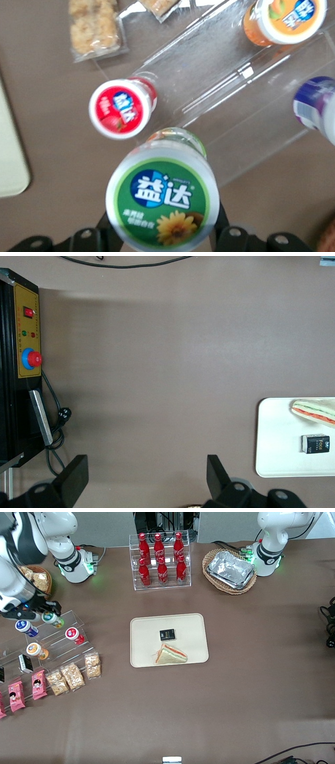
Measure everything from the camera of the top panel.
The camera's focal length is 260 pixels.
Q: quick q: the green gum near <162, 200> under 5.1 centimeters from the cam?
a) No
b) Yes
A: a) No
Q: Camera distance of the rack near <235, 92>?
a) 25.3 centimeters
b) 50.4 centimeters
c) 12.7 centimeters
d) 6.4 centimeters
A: a) 25.3 centimeters
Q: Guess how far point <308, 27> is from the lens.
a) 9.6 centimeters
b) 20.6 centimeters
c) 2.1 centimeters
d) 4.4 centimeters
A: b) 20.6 centimeters
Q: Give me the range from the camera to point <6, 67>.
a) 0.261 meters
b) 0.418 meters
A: b) 0.418 meters
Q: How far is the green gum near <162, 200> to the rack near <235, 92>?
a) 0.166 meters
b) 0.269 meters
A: a) 0.166 meters
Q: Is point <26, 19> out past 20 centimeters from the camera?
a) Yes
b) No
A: a) Yes
